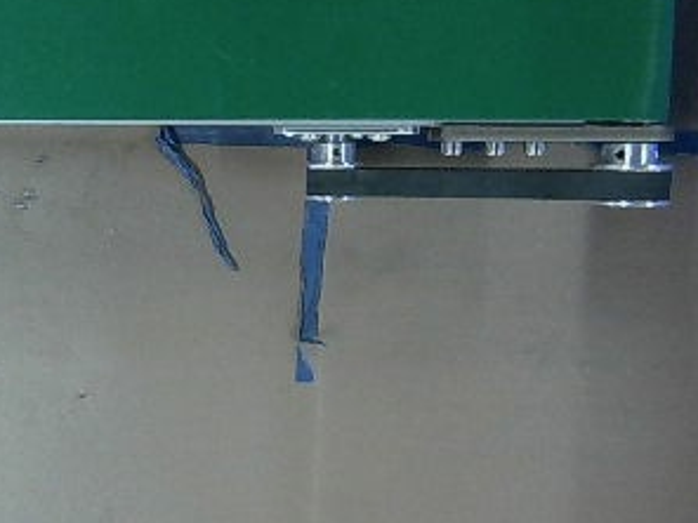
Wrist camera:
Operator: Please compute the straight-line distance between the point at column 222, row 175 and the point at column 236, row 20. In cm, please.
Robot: approx 8.8 centimetres
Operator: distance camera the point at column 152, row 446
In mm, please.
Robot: About 449 millimetres from the camera.
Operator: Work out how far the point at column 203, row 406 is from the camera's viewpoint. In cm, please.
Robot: I'd estimate 45.0 centimetres.
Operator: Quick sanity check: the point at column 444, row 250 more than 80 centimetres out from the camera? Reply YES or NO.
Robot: NO.
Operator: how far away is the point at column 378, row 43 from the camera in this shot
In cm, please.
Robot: Estimated at 37.3 centimetres.
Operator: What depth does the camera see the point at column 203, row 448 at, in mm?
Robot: Its depth is about 452 millimetres.
